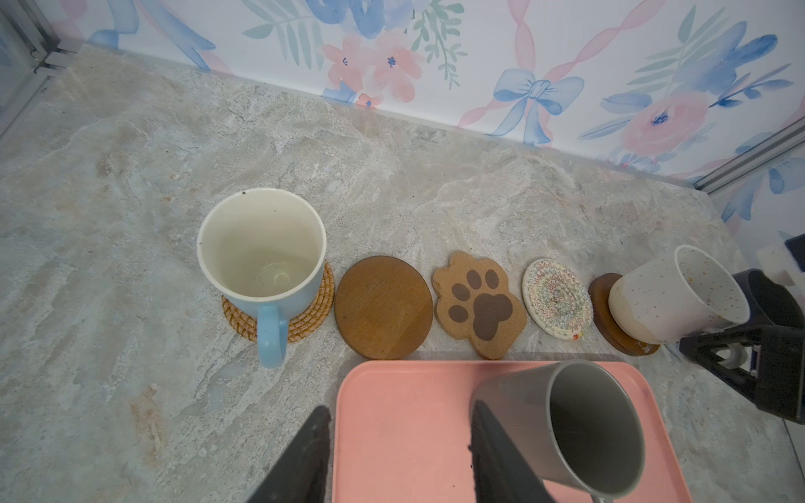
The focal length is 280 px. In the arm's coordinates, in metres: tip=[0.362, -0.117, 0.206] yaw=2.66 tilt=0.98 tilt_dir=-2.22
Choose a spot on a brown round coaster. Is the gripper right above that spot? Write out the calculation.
Brown round coaster: pixel (308, 320)
Going straight down, the gripper lands at: (341, 423)
Error right in the picture ≈ -0.041 m
Error up in the picture ≈ 0.086 m
Picture right, in the arm's axes = (cos(yaw), sin(yaw)) = (cos(2.66), sin(2.66)) = (-0.886, 0.463)
Picture up, in the arm's axes = (-sin(yaw), cos(yaw)) = (-0.463, -0.886)
Move = error right × picture right + error up × picture up = -0.041 × (-0.886, 0.463) + 0.086 × (-0.463, -0.886) = (-0.003, -0.095) m
Target = tip + move = (0.362, -0.117) + (-0.003, -0.095) = (0.359, -0.212) m
Distance to move = √((-0.003)² + (-0.095)²) = 0.095 m
Lined up (within 0.02 m)? 0.095 ≥ 0.02, so no
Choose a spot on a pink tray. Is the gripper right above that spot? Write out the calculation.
Pink tray: pixel (403, 458)
Going straight down, the gripper lands at: (341, 423)
Error right in the picture ≈ 0.058 m
Error up in the picture ≈ -0.026 m
Picture right, in the arm's axes = (cos(yaw), sin(yaw)) = (cos(2.66), sin(2.66)) = (-0.886, 0.463)
Picture up, in the arm's axes = (-sin(yaw), cos(yaw)) = (-0.463, -0.886)
Move = error right × picture right + error up × picture up = 0.058 × (-0.886, 0.463) + (-0.026) × (-0.463, -0.886) = (-0.039, 0.050) m
Target = tip + move = (0.362, -0.117) + (-0.039, 0.050) = (0.323, -0.067) m
Distance to move = √((-0.039)² + 0.050²) = 0.063 m
Lined up (within 0.02 m)? 0.063 ≥ 0.02, so no
